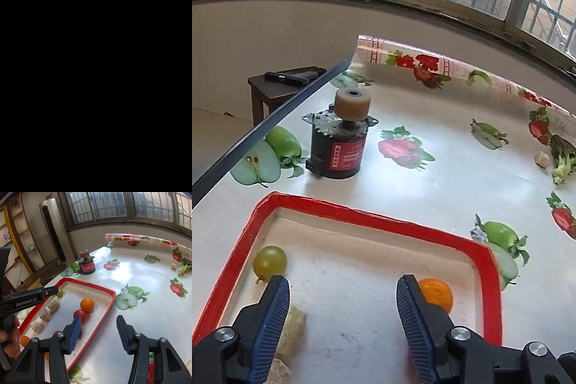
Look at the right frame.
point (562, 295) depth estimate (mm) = 249
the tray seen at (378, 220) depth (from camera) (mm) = 224
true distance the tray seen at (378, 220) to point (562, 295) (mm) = 234
